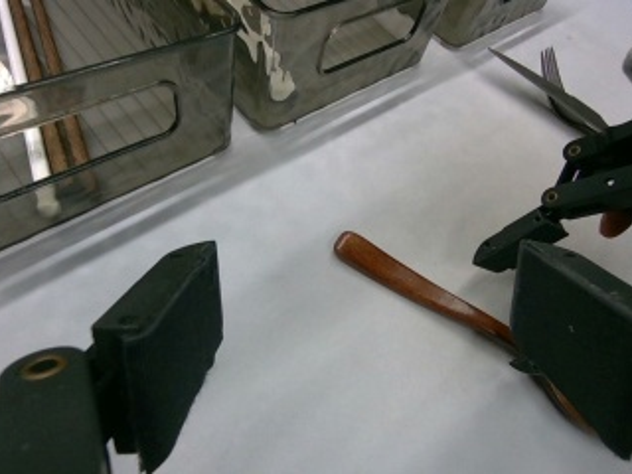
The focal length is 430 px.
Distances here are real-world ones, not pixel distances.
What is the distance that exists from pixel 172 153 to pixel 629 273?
0.893 feet

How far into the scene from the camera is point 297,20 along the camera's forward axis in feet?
0.637

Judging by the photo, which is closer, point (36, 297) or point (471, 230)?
point (36, 297)

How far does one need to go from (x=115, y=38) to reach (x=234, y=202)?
0.137 m

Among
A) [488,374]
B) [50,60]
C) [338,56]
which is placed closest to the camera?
[488,374]

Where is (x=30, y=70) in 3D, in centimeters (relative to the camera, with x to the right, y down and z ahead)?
(-15.2, -8.9, 23.2)

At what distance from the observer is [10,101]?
139 mm

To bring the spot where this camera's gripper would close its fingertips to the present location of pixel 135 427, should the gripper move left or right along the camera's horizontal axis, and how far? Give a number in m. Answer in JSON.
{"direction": "left", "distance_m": 0.043}

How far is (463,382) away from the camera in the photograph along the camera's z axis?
0.652ft

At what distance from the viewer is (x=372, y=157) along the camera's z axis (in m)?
0.259

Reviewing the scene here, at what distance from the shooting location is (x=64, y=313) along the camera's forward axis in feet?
0.596

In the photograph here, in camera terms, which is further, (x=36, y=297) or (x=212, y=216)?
(x=212, y=216)

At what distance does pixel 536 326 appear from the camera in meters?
0.090

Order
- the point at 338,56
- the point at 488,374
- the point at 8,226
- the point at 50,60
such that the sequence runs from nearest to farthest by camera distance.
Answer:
the point at 8,226 → the point at 488,374 → the point at 50,60 → the point at 338,56

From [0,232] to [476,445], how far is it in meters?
0.221

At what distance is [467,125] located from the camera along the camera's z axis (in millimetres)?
291

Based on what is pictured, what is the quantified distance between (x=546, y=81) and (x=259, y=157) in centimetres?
22.3

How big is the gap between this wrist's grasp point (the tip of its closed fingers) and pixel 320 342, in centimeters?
9.4

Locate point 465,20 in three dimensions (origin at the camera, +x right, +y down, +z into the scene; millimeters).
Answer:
(112, -162, 315)

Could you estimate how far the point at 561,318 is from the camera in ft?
0.270

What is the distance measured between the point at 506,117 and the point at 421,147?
0.083 metres

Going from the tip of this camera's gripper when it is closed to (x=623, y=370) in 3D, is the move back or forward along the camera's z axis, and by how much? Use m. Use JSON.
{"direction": "back", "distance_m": 0.044}

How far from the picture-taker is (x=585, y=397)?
7.7cm

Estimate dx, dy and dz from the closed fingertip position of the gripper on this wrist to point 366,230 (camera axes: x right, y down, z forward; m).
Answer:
(0.013, -0.010, 0.120)

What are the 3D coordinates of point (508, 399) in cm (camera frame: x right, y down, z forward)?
(9.1, 7.7, 19.8)

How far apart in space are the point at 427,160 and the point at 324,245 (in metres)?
0.096

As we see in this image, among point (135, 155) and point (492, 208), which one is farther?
point (492, 208)
